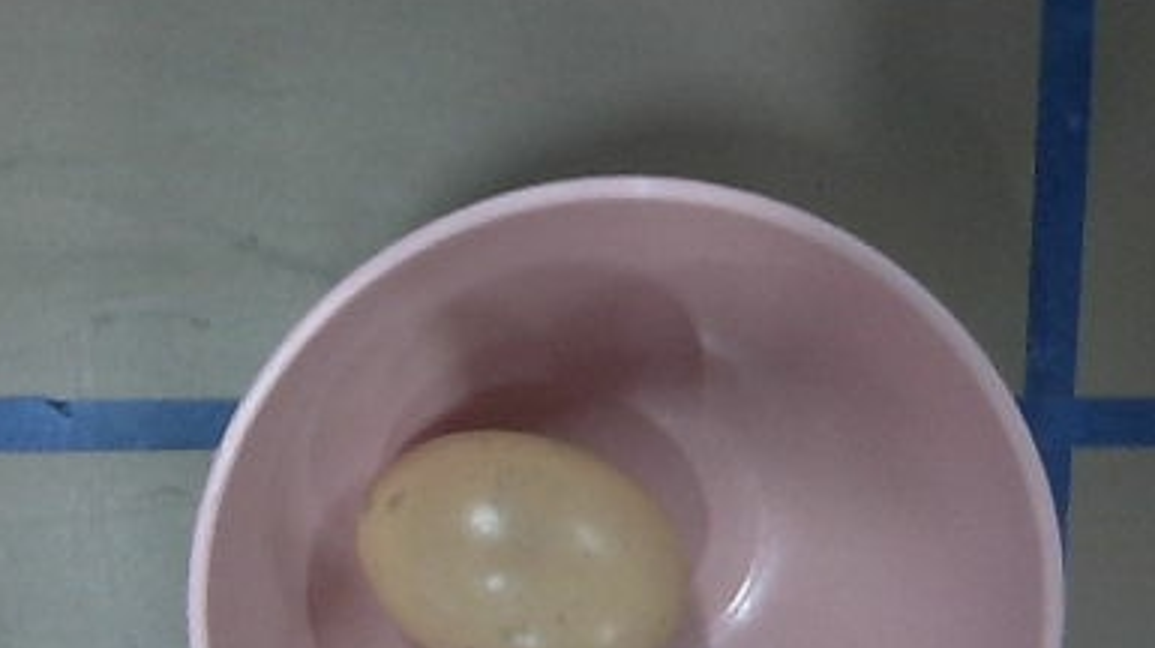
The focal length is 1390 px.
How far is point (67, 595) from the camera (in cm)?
26.9
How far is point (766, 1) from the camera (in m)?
0.256
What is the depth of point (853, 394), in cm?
24.3
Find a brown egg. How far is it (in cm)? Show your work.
Pixel: (523, 559)
Edge pixels: (377, 487), (674, 635)
Span in pixels = √((674 - 377)² + (635 - 487)²) = 332 px
Physical span ≈ 5.8 cm
Distance = focal length × physical span / span in pixels = 1390 × 5.8 / 332 = 24.3 cm
